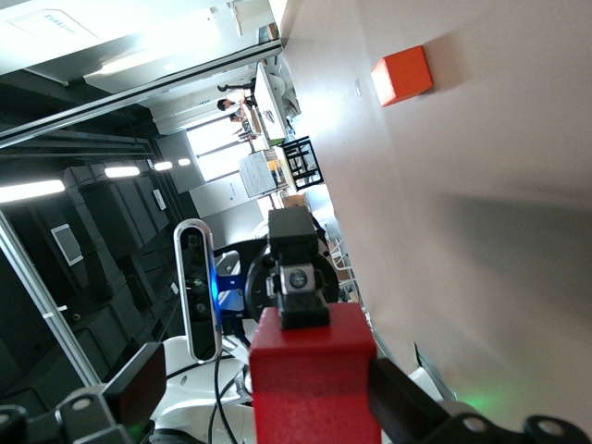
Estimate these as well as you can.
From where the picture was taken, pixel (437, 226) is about 52.4 cm away.
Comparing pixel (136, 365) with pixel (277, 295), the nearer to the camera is pixel (136, 365).
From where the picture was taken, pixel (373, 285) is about 111.6 cm away.
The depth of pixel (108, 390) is 11.3 cm.
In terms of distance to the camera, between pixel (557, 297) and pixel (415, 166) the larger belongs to pixel (415, 166).
